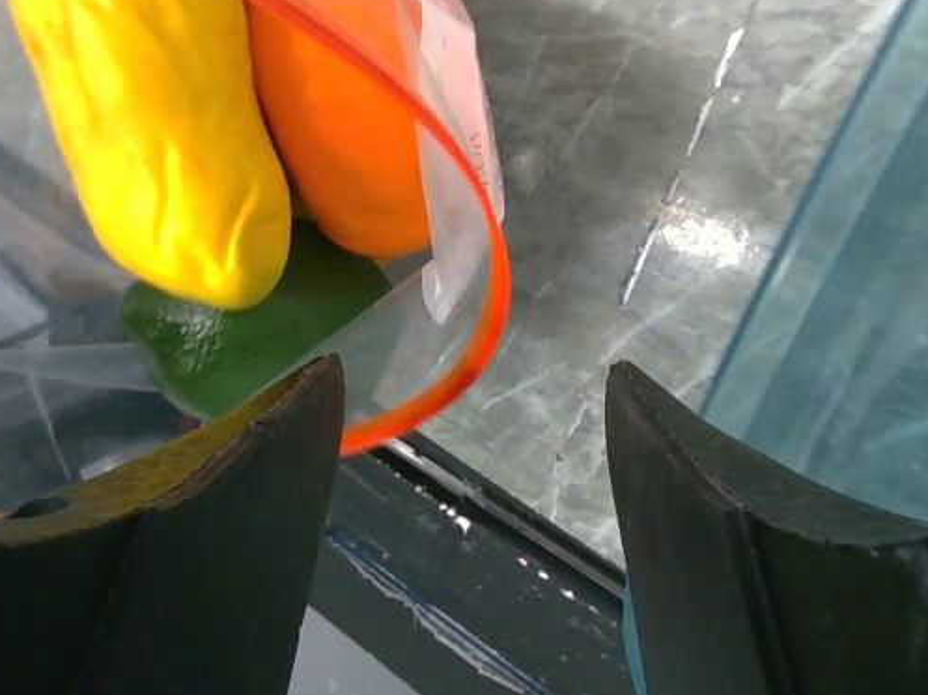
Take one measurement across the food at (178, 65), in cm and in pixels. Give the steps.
Real size ≈ 4.5 cm
Endpoints: (49, 112), (248, 40)
Size in pixels = √((248 - 49)² + (112 - 40)²) = 212 px
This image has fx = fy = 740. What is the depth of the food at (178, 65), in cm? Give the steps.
Distance = focal length · real size / size in pixels = 740 · 4.5 / 212 = 15.7 cm
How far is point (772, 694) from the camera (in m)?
0.06
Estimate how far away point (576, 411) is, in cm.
30.3
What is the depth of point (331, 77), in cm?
16.9
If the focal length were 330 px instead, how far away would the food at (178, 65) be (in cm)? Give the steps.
Distance = focal length · real size / size in pixels = 330 · 4.5 / 212 = 7.0 cm
